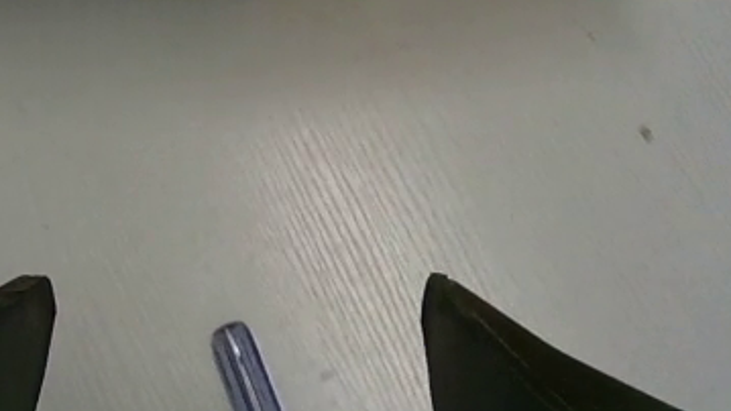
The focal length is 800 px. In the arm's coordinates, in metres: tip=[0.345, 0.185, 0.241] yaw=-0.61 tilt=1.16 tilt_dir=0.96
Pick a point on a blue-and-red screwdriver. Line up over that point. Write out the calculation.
Blue-and-red screwdriver: pixel (249, 385)
Spot straight below the gripper: (259, 378)
Error right in the picture ≈ -0.005 m
Error up in the picture ≈ -0.003 m
Picture right, in the arm's axes = (cos(yaw), sin(yaw)) = (cos(-0.61), sin(-0.61)) = (0.820, -0.573)
Picture up, in the arm's axes = (-sin(yaw), cos(yaw)) = (0.573, 0.820)
Move = error right · picture right + error up · picture up = -0.005 · (0.820, -0.573) + (-0.003) · (0.573, 0.820) = (-0.006, 0.000) m
Target = tip + move = (0.345, 0.185) + (-0.006, 0.000) = (0.339, 0.185) m
Distance to move = √((-0.006)² + 0.000²) = 0.006 m
Lined up already (within 0.02 m)? 0.006 < 0.02, so yes
